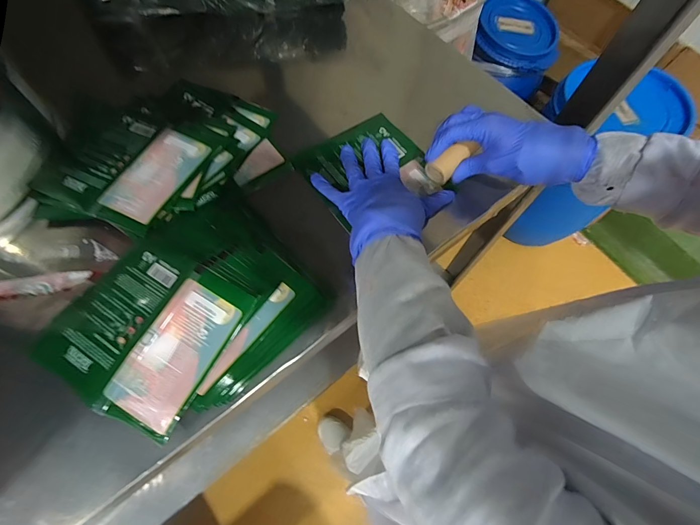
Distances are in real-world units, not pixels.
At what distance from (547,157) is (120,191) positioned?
1.416 feet

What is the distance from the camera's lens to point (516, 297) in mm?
1338

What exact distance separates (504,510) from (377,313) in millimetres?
138

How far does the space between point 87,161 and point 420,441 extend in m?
0.437

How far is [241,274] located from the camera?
1.050 ft

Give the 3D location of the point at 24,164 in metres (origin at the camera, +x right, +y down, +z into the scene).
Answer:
(-0.340, -0.103, 0.368)

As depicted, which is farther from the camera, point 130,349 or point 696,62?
point 696,62

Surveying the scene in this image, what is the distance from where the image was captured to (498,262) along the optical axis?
54.44 inches

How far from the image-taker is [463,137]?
1.204 feet

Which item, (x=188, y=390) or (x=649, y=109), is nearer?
(x=188, y=390)

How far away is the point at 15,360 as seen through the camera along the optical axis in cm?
51.0

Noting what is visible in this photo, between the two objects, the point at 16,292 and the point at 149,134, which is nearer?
the point at 16,292

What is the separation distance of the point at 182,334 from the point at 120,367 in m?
0.055

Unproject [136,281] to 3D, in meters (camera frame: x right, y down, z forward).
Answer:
(-0.199, 0.018, 0.328)

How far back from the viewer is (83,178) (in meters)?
0.377

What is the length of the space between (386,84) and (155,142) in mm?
444

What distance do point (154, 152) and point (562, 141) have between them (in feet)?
1.390

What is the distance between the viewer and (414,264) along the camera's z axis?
0.271m

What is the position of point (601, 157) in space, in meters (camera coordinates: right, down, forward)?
(0.231, -0.097, 0.324)

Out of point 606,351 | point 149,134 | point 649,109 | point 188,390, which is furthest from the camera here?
point 649,109

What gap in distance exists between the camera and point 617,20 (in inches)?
47.19

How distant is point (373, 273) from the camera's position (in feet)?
0.936

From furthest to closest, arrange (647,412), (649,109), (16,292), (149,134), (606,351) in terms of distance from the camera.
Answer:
(649,109) > (149,134) > (16,292) > (606,351) > (647,412)
